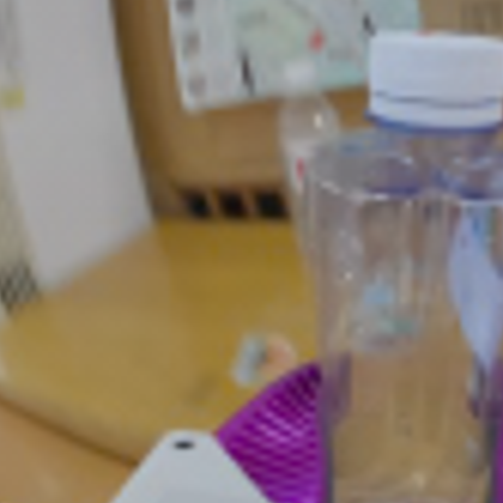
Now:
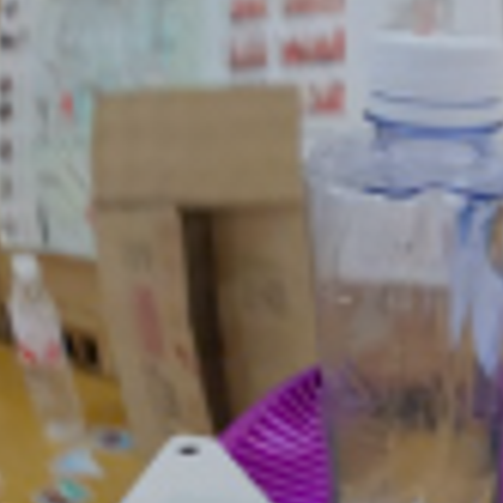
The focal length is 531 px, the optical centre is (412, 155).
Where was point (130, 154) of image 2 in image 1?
out of view
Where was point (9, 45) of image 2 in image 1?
out of view
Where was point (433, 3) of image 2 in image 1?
out of view
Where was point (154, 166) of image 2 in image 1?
out of view
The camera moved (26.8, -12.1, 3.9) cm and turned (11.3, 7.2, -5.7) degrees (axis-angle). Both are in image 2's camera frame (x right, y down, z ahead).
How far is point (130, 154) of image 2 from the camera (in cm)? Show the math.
Match in image 1: out of view, so can't triangulate
Depth ≈ 44.3 cm
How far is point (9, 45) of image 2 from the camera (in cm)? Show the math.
Match in image 1: out of view, so can't triangulate
Depth ≈ 70.5 cm
